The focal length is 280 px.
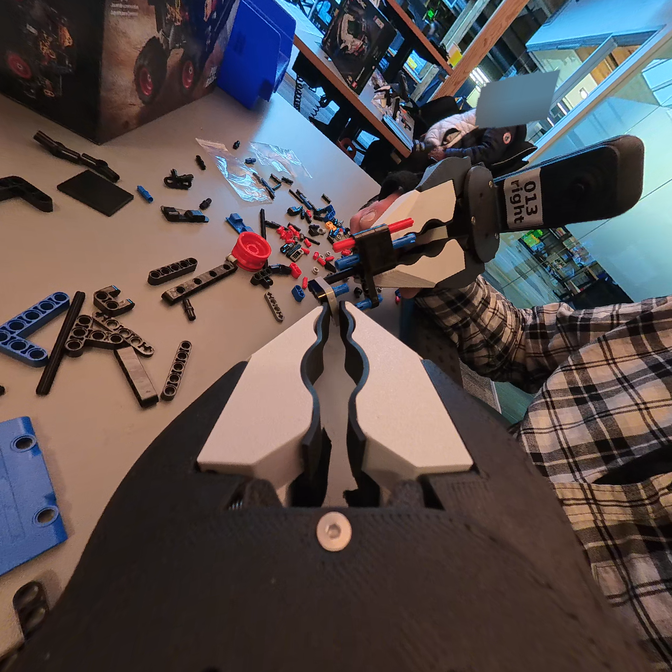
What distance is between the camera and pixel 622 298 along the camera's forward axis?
2.12 meters

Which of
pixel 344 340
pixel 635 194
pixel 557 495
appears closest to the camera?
pixel 344 340

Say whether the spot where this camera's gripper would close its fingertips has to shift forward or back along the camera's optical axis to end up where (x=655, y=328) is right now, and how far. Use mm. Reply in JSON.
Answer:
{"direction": "forward", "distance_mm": 156}

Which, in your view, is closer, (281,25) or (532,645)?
(532,645)

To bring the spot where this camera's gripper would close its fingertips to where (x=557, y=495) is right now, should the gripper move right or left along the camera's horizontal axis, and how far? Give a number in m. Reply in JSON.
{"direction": "right", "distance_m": 0.203}

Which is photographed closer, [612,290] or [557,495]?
[557,495]

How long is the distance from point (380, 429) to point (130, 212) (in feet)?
0.83

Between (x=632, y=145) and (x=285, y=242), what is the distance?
0.899 feet

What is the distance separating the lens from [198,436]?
7.0 cm

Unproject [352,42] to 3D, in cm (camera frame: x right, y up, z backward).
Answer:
(7.8, 137.9, -132.5)

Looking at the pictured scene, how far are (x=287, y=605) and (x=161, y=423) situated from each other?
5.88 inches

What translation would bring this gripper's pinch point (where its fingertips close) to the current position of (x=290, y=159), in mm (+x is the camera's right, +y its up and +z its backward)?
(-67, 243, -261)

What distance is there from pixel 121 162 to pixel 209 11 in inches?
7.60

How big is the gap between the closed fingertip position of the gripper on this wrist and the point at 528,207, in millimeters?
179

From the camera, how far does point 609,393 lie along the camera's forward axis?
0.29m

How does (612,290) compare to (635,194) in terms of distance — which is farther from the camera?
(612,290)

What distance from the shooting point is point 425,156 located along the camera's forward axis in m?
1.43

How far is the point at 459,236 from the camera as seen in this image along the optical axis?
21.8 cm

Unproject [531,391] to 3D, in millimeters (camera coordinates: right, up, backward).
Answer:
(294, -83, -424)

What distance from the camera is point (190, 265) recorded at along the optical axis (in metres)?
0.21

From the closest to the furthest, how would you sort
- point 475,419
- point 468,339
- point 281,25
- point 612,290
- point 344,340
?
point 475,419
point 344,340
point 468,339
point 281,25
point 612,290

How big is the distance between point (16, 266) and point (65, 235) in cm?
3.6

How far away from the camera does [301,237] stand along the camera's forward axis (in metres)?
0.33

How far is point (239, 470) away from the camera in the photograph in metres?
0.06

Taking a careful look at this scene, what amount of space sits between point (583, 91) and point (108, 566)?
19.186ft

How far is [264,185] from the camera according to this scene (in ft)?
1.14

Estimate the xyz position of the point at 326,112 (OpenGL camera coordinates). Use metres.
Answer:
(-0.090, 2.009, -2.535)
